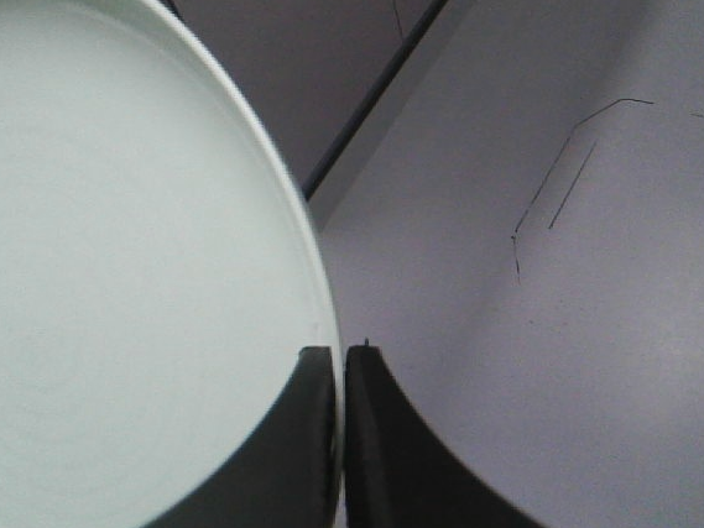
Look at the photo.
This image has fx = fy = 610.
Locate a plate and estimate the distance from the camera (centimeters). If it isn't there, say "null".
(108, 283), 16 cm
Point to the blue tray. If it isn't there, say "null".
null
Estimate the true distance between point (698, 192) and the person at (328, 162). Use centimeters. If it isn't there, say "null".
null
